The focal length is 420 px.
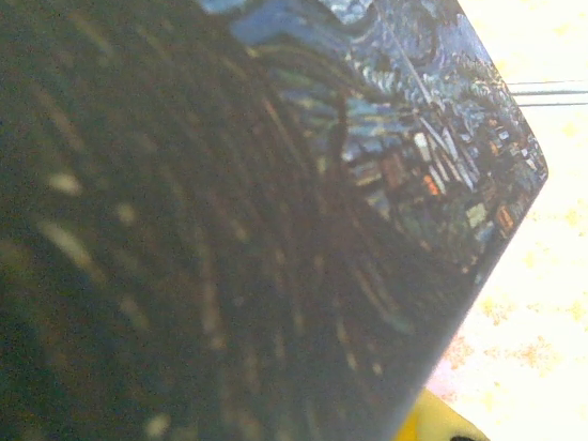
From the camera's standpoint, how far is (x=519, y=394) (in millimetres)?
598

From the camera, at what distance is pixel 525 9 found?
1.715 feet

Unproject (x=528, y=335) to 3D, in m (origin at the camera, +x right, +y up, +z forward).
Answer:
(0.353, -0.173, 0.612)

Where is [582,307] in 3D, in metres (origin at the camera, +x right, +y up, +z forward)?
(0.429, -0.130, 0.603)

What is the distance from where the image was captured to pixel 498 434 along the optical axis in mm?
592

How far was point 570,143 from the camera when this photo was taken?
25.85 inches

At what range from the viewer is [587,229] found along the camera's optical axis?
2.048ft

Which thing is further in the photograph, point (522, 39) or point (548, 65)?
point (548, 65)

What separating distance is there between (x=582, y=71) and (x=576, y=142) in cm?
10.8

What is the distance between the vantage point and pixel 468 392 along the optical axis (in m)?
0.614

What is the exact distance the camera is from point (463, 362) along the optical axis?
0.626 meters

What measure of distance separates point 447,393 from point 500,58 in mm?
509

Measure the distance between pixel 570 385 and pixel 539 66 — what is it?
473mm

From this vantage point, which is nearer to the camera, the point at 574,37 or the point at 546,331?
the point at 574,37

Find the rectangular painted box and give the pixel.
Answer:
[292, 189]

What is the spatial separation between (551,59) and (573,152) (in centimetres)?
15.2

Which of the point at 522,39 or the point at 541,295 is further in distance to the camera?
the point at 541,295

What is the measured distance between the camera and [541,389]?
59.2 cm
